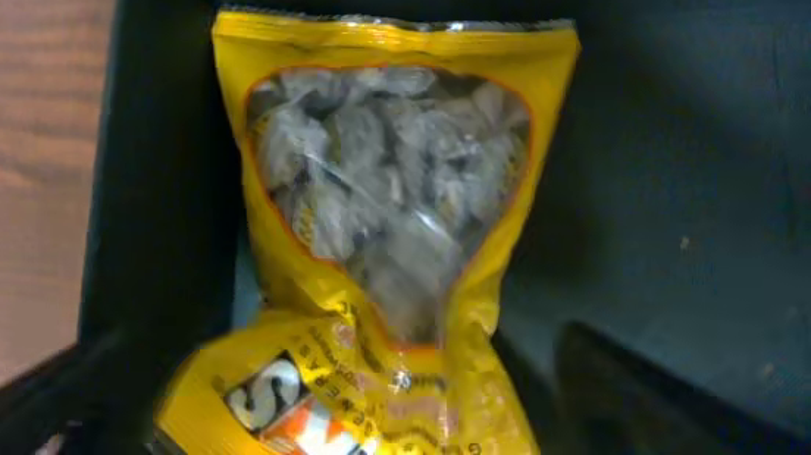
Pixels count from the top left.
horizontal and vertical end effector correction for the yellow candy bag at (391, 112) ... Right 15 mm and up 35 mm
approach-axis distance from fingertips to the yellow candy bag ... 59 mm
